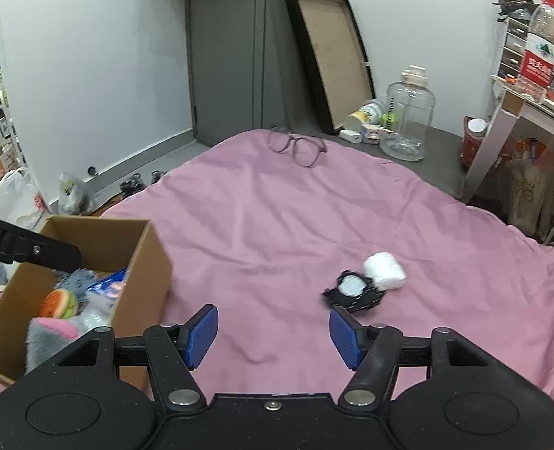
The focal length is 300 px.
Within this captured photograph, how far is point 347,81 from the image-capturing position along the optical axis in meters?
0.807

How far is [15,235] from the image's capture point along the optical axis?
0.375 feet

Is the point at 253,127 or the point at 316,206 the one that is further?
the point at 253,127

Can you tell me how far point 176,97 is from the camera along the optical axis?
4.793 ft

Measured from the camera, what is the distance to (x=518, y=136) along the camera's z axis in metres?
0.643

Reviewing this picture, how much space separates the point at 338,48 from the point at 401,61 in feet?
0.760

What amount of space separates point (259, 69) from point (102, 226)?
113.6 cm

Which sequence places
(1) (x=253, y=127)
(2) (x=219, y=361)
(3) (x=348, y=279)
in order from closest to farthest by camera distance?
(2) (x=219, y=361) < (3) (x=348, y=279) < (1) (x=253, y=127)

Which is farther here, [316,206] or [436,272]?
[316,206]

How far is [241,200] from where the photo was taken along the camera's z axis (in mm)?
459

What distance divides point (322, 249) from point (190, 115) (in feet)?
4.878

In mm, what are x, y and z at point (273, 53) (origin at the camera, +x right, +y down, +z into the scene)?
(-10, -715, 1103)

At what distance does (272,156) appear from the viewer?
21.99 inches

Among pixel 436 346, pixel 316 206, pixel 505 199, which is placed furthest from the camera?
pixel 505 199

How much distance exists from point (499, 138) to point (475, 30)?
48.6cm

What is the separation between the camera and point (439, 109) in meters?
0.840

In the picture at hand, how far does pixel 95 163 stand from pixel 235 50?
0.847 metres

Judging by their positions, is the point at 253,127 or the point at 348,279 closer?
the point at 348,279

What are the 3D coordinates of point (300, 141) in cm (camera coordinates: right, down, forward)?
(4.6, -16.3, 56.6)

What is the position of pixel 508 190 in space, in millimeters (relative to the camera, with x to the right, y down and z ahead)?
(706, -116, 711)

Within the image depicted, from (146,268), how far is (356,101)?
0.812m

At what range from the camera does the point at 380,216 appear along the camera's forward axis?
1.435 feet

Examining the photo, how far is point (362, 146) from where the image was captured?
2.318ft
